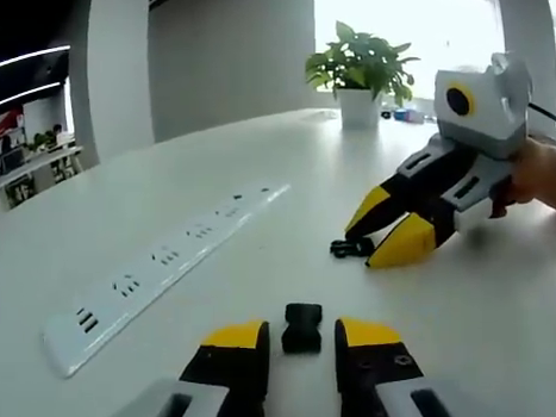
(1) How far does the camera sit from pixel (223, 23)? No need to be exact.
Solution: Approx. 2079 millimeters
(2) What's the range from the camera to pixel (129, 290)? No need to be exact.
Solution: Approx. 156 millimeters
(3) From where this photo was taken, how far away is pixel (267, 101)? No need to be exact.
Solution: Approx. 2308 millimeters
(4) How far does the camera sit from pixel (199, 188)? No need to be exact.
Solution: Approx. 329 millimeters
